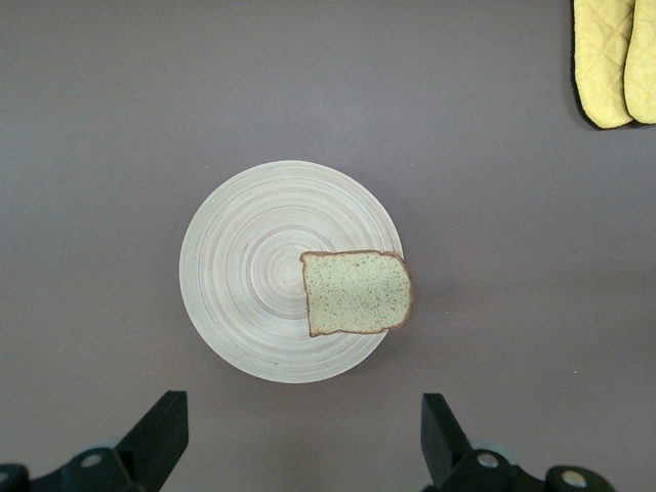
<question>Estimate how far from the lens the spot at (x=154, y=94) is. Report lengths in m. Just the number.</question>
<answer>0.535</answer>
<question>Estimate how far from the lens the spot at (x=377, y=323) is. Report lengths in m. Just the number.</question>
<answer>0.519</answer>
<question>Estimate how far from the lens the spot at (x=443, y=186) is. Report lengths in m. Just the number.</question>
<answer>0.546</answer>
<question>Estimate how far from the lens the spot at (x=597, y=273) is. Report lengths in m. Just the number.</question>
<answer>0.554</answer>
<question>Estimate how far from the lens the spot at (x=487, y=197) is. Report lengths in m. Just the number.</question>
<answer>0.546</answer>
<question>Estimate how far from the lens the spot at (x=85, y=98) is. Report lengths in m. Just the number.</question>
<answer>0.536</answer>
